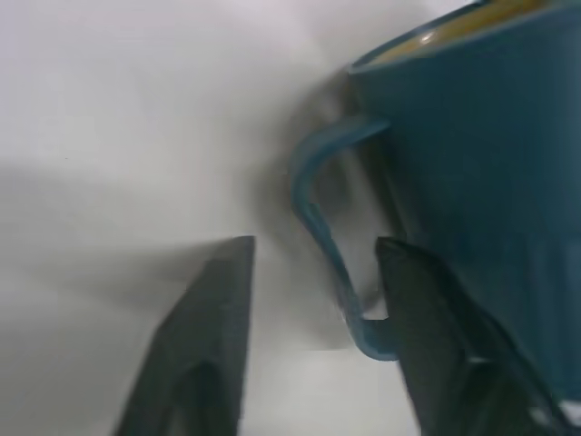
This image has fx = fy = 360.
### Depth to pixel (x=519, y=274), please. [mm] Digits only.
74

### the depth at pixel (x=359, y=322) (mm)? Digits only.
108

### Find a handle. Give the pixel, then the depth in mm.
(x=320, y=236), 97 millimetres

